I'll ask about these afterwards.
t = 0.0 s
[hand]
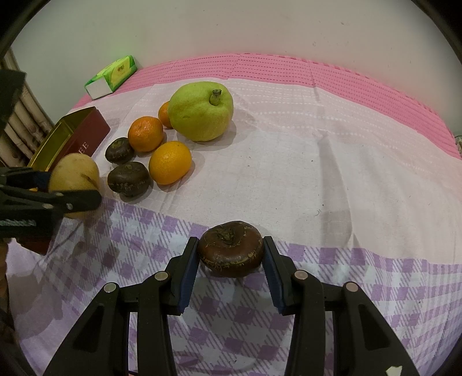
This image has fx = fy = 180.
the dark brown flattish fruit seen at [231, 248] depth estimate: 9.8 centimeters
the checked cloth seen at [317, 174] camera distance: 14.5 centimeters
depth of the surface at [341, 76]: 24.0 centimeters
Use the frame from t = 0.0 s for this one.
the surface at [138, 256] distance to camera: 12.7 centimeters
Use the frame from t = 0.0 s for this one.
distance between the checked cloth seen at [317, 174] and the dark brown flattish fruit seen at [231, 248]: 10.4 centimeters
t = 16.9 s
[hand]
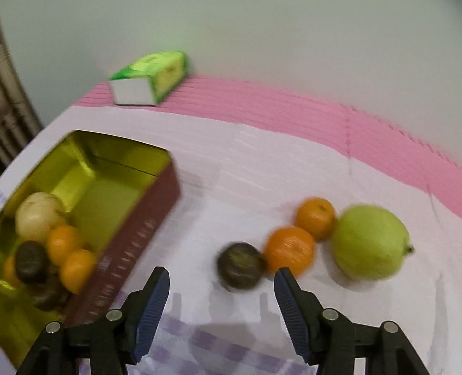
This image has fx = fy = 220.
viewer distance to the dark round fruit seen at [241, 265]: 14.9 centimeters
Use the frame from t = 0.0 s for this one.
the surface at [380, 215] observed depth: 11.7 centimeters
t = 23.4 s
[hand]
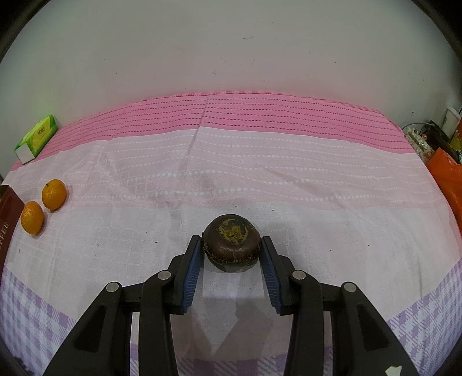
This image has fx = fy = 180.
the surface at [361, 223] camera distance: 13.2 centimeters
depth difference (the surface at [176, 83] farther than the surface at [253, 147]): 9.3 centimeters
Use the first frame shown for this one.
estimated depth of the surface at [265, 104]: 20.1 centimeters
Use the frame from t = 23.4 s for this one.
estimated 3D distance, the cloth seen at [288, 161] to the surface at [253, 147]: 4.4 centimeters
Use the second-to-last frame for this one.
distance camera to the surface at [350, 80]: 30.5 centimeters
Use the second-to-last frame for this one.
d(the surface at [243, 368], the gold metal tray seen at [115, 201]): 19.8 centimeters
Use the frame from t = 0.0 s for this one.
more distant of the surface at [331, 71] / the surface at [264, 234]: The surface at [331, 71]
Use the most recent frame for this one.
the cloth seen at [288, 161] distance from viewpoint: 18.2 centimeters
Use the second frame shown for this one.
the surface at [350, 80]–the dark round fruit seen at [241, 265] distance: 34.7 centimeters
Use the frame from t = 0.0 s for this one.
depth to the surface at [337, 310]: 5.9 centimeters
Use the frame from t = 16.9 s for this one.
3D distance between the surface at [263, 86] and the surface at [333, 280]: 33.8 centimeters
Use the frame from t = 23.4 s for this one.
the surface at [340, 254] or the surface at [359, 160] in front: The surface at [340, 254]
